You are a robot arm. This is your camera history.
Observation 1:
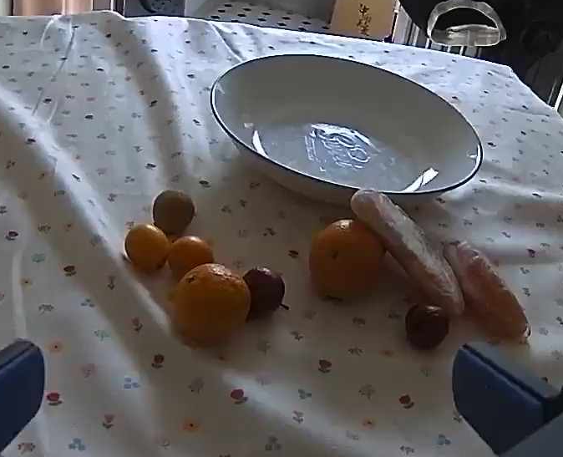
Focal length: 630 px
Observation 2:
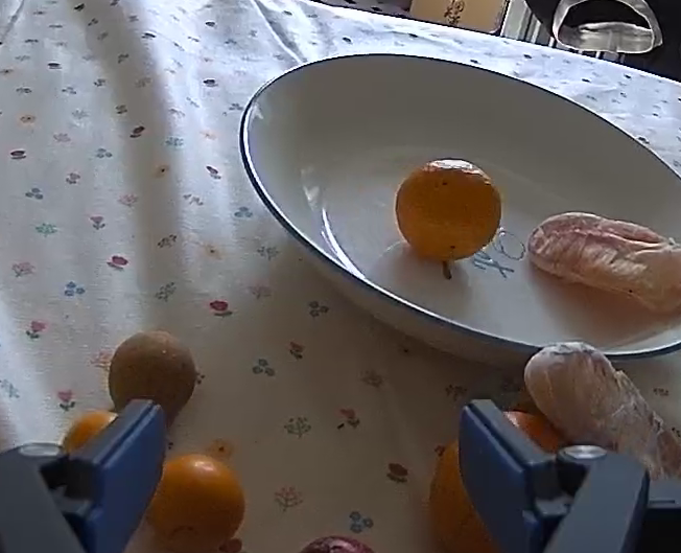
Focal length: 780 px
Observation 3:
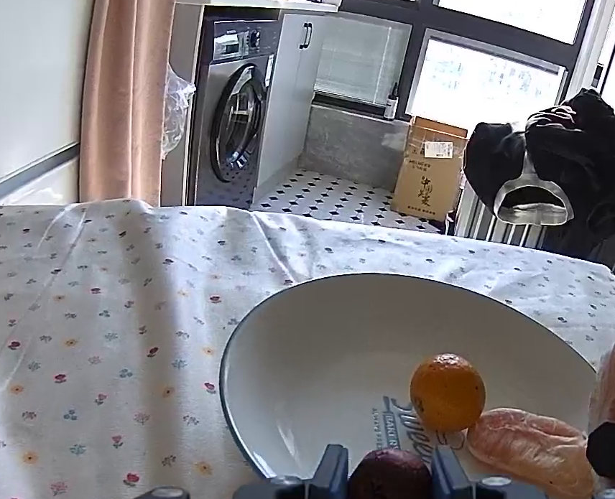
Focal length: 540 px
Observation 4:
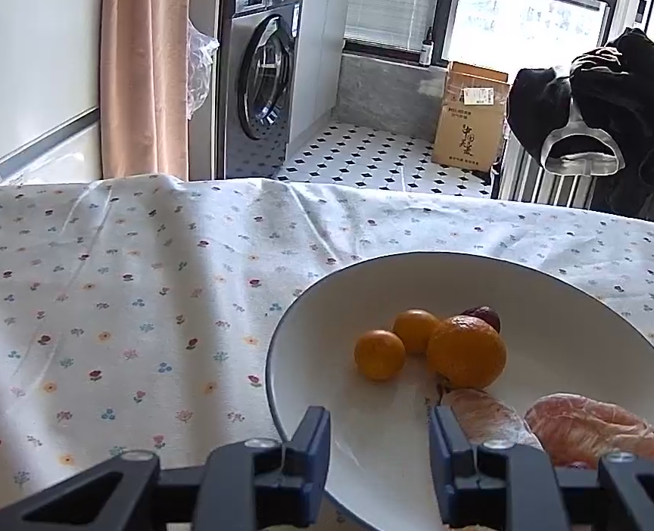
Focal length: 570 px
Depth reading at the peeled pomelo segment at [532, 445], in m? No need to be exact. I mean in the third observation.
0.22 m.
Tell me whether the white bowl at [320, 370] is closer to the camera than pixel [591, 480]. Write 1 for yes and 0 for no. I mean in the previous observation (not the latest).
0
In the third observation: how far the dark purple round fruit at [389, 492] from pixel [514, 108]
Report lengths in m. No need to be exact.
2.79 m.
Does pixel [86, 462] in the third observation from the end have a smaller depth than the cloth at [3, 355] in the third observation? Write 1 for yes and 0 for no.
1
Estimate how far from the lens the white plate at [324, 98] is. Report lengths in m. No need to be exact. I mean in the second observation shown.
0.34 m.
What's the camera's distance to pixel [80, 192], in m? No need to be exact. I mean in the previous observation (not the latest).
1.13 m.
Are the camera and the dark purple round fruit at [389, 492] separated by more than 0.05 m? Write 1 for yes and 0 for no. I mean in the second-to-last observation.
1
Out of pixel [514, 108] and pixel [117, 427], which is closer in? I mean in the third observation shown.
Pixel [117, 427].
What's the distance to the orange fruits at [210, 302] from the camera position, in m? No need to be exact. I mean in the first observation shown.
0.30 m.
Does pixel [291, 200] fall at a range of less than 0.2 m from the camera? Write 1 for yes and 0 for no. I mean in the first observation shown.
0
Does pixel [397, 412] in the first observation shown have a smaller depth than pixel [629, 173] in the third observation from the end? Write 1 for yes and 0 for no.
1
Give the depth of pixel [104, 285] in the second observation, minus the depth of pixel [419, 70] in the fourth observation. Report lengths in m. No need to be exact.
-2.34 m.
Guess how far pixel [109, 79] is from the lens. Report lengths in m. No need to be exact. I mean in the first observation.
0.52 m.
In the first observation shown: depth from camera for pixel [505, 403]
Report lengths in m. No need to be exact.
0.11 m.
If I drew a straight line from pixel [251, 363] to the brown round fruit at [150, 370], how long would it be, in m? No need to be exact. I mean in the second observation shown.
0.04 m.
